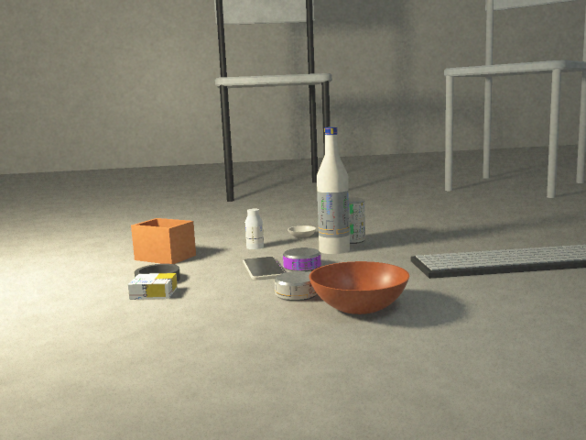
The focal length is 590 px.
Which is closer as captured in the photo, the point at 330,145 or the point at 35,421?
the point at 35,421

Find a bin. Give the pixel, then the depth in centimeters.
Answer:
(163, 240), 138.8 centimeters

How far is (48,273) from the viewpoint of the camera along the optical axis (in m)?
1.361

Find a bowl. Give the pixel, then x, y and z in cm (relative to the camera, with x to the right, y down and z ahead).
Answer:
(359, 280), at (12.7, 11.6, 112.4)

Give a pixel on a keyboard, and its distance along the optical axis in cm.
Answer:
(501, 261), 124.2 cm

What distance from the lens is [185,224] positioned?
142.4cm

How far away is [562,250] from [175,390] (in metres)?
0.937

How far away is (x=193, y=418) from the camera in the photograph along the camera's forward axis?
0.707m

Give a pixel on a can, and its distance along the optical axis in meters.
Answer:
[294, 286], 1.094 meters

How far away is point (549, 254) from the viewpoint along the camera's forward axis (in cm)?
128.1

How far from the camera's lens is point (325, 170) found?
1.397 m

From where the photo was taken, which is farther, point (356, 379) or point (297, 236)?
point (297, 236)

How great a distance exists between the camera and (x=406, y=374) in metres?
0.795

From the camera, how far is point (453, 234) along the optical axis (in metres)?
1.575

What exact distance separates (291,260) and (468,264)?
374 millimetres

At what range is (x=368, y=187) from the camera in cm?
245.0

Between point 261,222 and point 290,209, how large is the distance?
0.537 meters

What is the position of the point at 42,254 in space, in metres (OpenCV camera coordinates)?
(-0.657, 0.090, 1.546)

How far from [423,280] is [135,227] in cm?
69.3

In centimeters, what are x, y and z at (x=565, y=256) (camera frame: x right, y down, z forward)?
(58.4, 7.8, 126.5)

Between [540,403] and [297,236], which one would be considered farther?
[297,236]
